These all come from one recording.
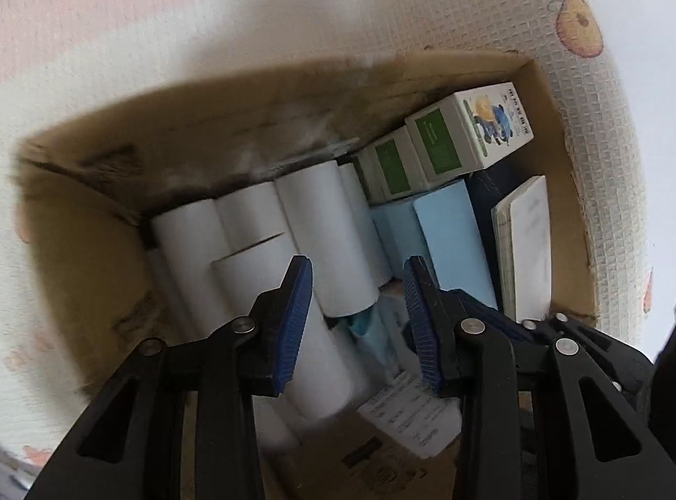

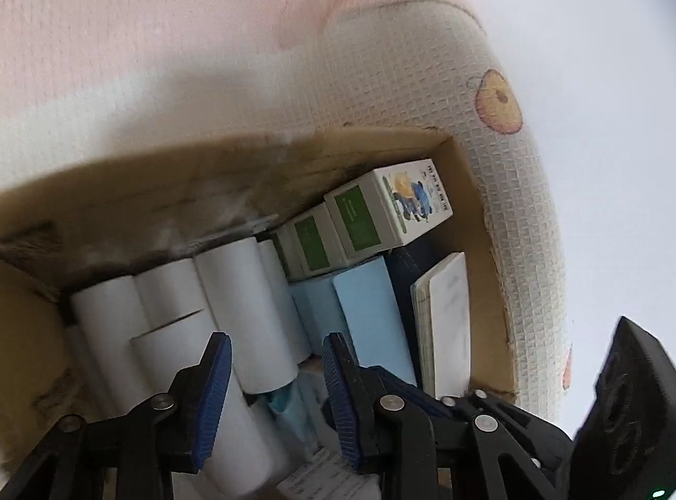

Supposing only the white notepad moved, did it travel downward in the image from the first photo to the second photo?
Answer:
Yes
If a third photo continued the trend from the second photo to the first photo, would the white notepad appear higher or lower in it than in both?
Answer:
Higher
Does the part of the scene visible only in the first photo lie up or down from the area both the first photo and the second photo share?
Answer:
Down
